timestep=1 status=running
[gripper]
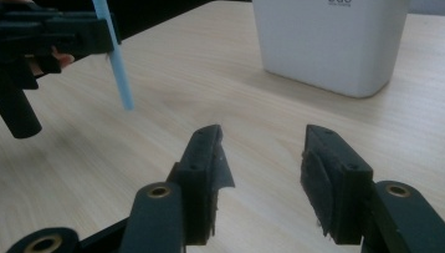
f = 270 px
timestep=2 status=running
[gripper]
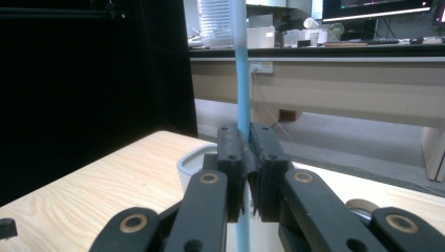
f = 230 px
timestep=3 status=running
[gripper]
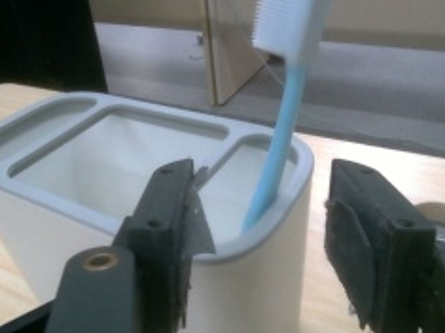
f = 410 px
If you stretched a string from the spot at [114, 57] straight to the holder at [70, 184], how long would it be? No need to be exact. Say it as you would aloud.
two thousand four hundred thirty-one millimetres
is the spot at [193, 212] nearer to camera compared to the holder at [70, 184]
yes
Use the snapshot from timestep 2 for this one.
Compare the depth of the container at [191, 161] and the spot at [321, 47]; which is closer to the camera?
the container at [191, 161]
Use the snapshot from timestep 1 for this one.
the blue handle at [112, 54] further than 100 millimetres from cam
yes
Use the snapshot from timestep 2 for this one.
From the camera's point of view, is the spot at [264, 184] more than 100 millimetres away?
no
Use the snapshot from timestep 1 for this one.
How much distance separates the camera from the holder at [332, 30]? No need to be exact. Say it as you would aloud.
two hundred thirty-six millimetres
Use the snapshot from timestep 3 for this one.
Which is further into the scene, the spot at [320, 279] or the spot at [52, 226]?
the spot at [320, 279]
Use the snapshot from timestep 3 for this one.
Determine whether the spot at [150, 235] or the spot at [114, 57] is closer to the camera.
the spot at [150, 235]
